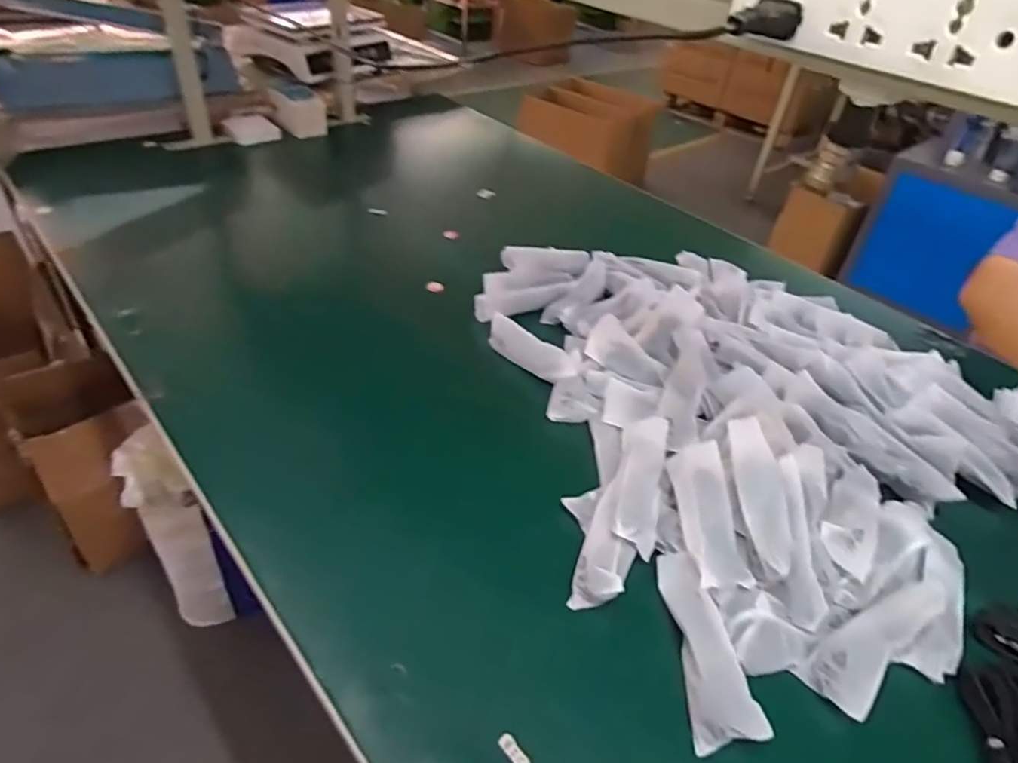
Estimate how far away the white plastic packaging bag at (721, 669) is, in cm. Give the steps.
Opposite edges: (683, 552), (734, 741)
Real size ≈ 16.5 cm
Apparent size = √((734 - 683)² + (741 - 552)²) = 196 px
Focal length ≈ 600 px
Distance = focal length × real size / apparent size = 600 × 16.5 / 196 = 50.5 cm
